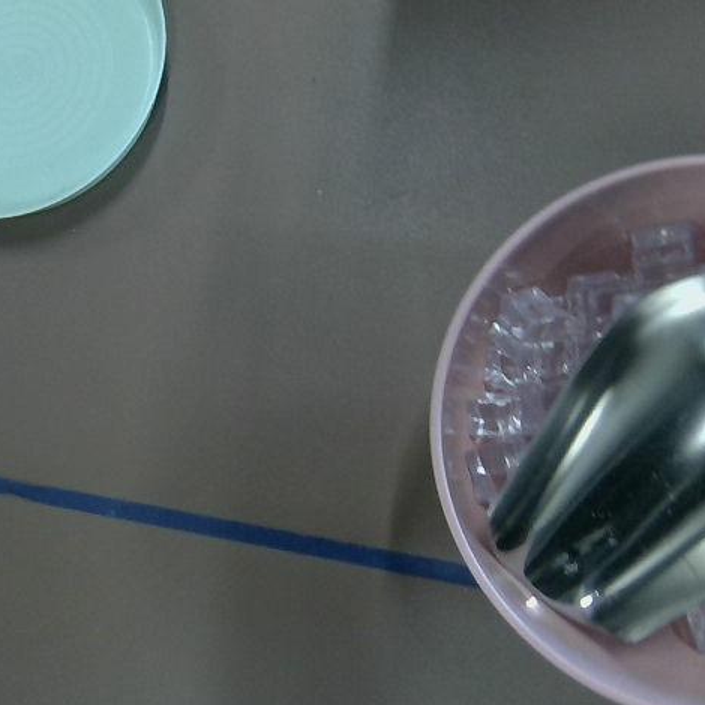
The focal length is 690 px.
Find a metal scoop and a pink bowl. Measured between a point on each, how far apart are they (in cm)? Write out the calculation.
Metal scoop: pixel (627, 510), depth ~ 26.2 cm
Pink bowl: pixel (657, 675), depth ~ 25.7 cm
Difference across the image ~ 6.1 cm
Depth difference = 26.2 - 25.7 = 0.5 cm
Total distance = sqrt(difference across the image**2 + depth difference**2) = sqrt(6.1**2 + 0.5**2) = 6.1 cm
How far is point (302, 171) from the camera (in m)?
0.371
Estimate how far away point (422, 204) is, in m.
0.360
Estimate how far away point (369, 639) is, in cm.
33.8
